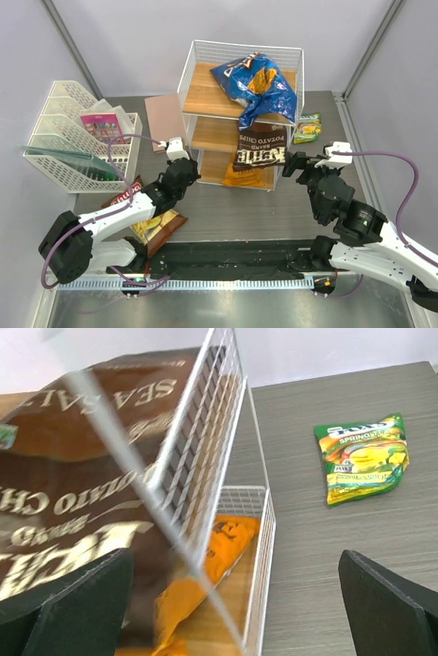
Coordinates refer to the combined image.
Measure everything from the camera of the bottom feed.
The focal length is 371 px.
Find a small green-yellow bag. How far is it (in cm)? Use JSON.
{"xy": [361, 459], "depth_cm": 51.9}
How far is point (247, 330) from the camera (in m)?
0.632
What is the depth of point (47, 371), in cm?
68.8
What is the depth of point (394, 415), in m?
0.577
